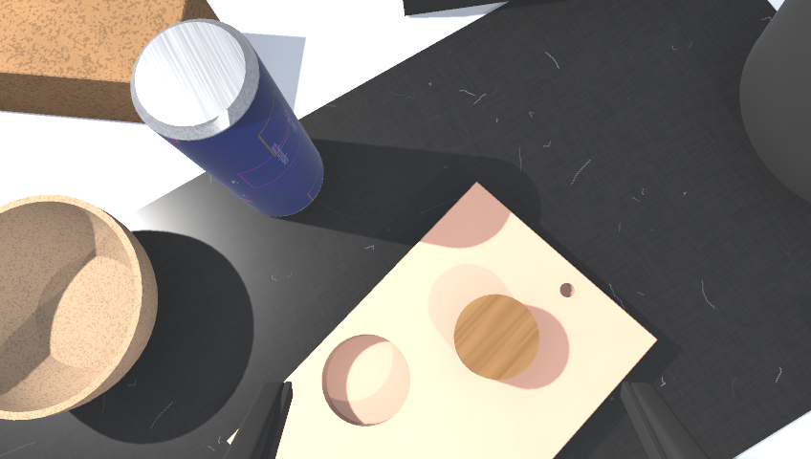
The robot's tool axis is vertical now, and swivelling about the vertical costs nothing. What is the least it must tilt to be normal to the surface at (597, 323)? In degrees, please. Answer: 0
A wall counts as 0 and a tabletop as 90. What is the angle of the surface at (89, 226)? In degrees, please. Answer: 27
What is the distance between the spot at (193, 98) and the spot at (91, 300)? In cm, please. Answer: 18.5
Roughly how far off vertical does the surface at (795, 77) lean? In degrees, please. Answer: 6
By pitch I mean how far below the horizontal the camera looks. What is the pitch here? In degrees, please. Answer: 77
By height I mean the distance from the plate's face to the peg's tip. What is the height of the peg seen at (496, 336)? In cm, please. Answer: 1.8
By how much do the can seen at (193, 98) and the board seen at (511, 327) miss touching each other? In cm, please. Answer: 6.6
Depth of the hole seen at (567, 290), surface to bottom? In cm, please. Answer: 0.7
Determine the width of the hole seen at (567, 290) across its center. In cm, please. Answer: 0.8
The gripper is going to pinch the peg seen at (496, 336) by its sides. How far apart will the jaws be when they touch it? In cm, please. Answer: 4.3
